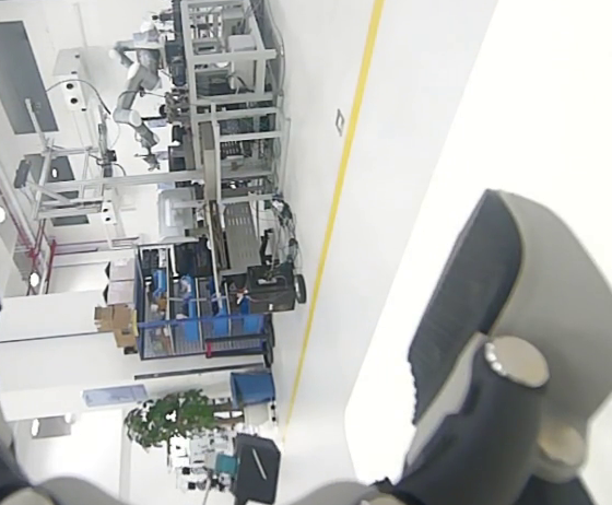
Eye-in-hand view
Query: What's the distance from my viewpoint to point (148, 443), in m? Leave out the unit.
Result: 5.813
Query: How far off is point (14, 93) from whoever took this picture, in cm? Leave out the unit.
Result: 530.9
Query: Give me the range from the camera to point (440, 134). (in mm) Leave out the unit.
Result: 1842
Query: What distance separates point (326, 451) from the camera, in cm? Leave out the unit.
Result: 400.9
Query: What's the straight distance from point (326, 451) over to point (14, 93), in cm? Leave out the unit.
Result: 526.0
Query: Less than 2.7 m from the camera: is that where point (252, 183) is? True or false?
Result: False.
